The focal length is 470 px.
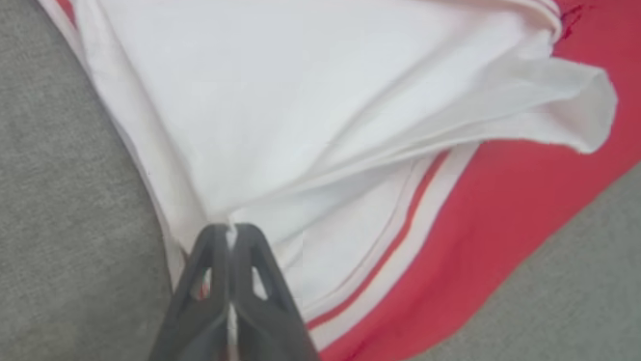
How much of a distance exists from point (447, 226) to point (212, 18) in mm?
104

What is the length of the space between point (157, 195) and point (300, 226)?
4.2 centimetres

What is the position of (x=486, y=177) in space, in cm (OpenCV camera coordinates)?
(5.9, -0.1, 18.5)

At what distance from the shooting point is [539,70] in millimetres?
175

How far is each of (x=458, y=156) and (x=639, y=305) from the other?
0.131 m

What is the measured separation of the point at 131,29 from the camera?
5.33 inches

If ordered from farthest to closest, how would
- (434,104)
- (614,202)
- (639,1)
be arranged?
(639,1), (614,202), (434,104)

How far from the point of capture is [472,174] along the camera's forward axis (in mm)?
181

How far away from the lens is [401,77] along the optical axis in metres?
0.170

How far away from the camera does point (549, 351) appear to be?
199 millimetres

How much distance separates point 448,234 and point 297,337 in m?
0.104

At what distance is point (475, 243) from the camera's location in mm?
177

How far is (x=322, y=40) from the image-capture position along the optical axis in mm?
162

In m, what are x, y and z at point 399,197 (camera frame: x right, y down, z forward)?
(0.025, 0.006, 0.161)

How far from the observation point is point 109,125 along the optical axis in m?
0.130

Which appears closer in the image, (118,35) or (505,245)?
(118,35)

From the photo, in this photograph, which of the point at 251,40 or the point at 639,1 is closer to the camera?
the point at 251,40

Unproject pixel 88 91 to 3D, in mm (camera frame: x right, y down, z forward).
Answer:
(-67, -26, 129)

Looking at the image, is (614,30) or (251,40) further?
(614,30)

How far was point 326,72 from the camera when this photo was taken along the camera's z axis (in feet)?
0.522

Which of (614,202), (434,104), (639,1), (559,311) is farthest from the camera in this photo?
(639,1)

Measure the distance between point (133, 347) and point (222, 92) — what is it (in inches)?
3.07
